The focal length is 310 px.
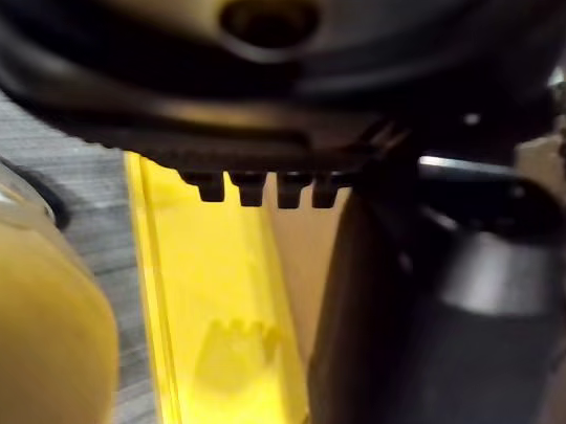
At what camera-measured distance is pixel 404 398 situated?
0.050 metres

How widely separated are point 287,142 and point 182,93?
0.020 meters

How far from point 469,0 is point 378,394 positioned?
2.35 inches

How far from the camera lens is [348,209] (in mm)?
63

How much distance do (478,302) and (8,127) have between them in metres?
0.634

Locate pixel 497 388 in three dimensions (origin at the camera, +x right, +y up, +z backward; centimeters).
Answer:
(3.2, -2.6, -4.7)

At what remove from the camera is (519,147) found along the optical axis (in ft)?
0.173

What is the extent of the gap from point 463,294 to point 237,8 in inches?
1.98

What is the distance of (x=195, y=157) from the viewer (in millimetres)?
68

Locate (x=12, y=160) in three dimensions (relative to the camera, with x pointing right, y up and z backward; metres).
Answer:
(-0.413, 0.078, -0.469)

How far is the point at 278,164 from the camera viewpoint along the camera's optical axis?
7.1 centimetres

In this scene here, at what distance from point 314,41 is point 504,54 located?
1.08 inches

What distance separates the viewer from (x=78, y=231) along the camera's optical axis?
1.653 ft

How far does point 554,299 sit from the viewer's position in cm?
4.3

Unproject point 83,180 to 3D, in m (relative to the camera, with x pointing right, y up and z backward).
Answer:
(-0.330, 0.052, -0.512)

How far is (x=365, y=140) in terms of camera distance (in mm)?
59

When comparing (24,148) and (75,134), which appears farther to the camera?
(24,148)

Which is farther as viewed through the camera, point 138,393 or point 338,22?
point 138,393

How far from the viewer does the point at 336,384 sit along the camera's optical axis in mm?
62

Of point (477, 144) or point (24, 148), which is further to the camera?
point (24, 148)
